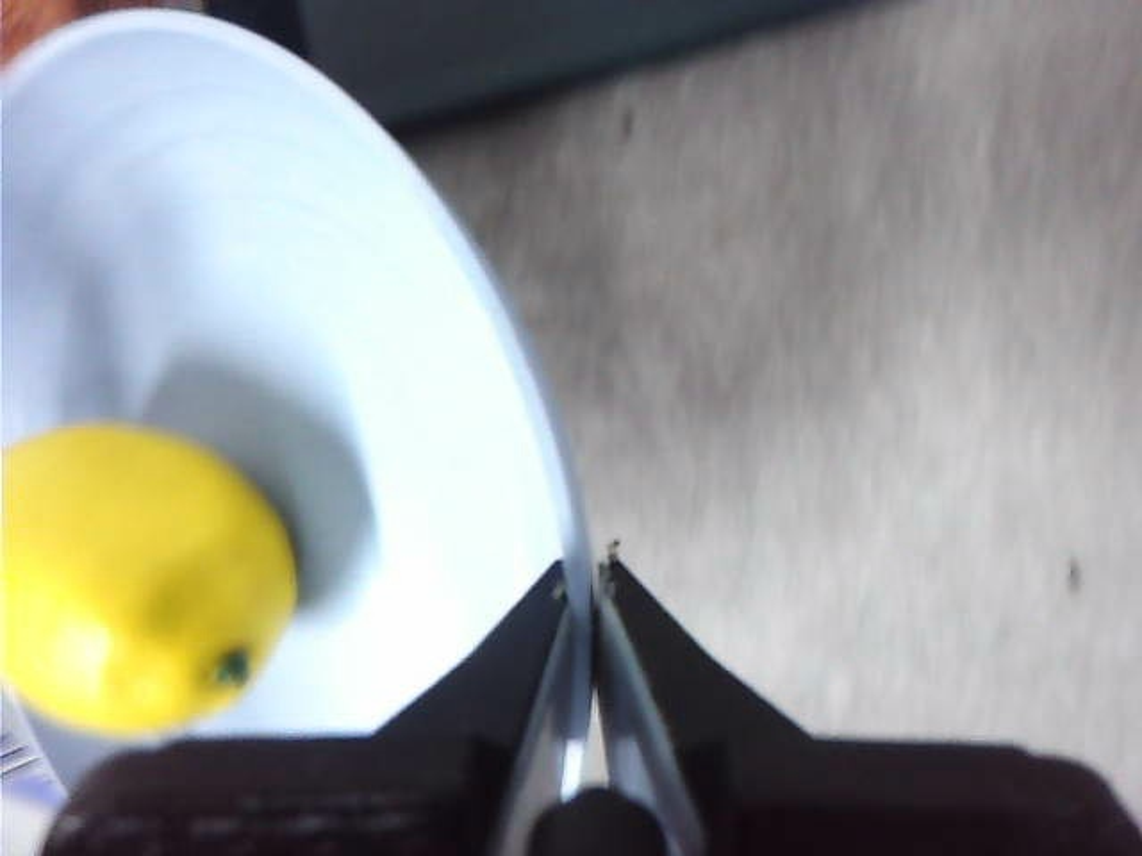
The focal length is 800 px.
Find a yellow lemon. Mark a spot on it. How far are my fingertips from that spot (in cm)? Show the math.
Where the fingertips would meet: at (591, 618), depth ≈ 12.3 cm
Yellow lemon: at (148, 578), depth ≈ 16.1 cm
Ahead = object depth - fingertip depth = 16.1 - 12.3 = 3.8 cm
Right of the fingertips ≈ -8.8 cm
Down from the fingertips ≈ 0.1 cm
Total distance = √(ahead² + right² + down²) = √(3.8² + (-8.8)² + 0.1²) = 9.6 cm
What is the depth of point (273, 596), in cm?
17.9
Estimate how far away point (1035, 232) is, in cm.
18.9
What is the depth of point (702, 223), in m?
0.228
